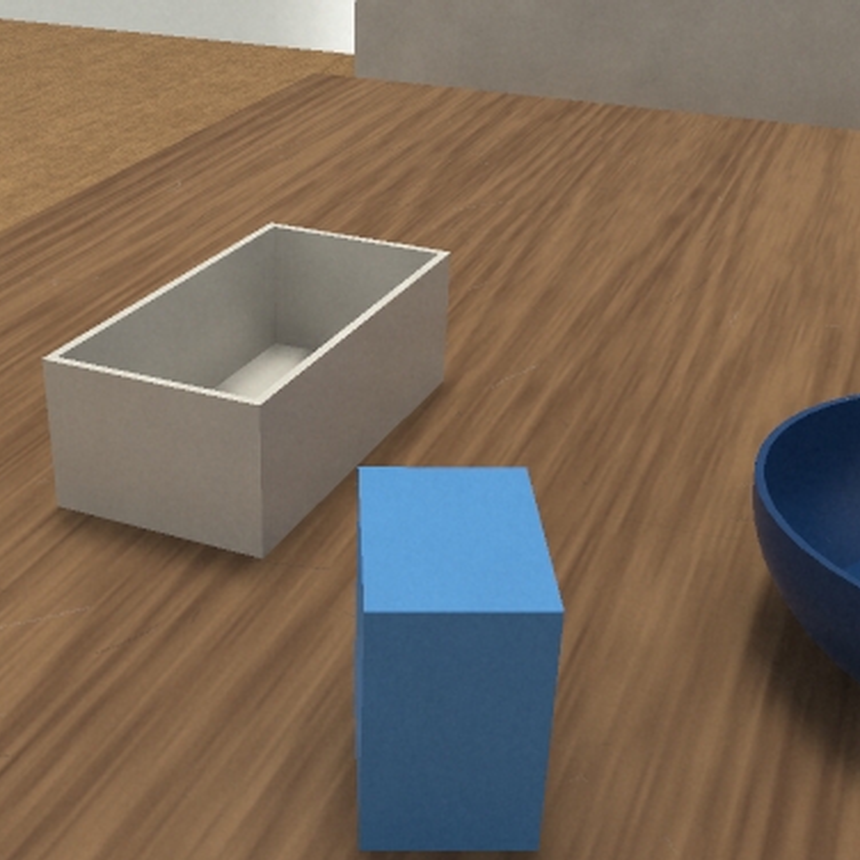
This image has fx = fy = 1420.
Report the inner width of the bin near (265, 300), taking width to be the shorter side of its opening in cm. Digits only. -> 5.3
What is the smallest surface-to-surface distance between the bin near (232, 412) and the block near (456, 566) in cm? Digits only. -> 5.3
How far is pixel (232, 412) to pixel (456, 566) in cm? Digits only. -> 9.8
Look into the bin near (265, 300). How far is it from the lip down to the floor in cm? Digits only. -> 3.7
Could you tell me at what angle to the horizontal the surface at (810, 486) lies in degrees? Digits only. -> 63
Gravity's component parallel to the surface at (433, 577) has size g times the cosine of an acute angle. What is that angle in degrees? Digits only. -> 90
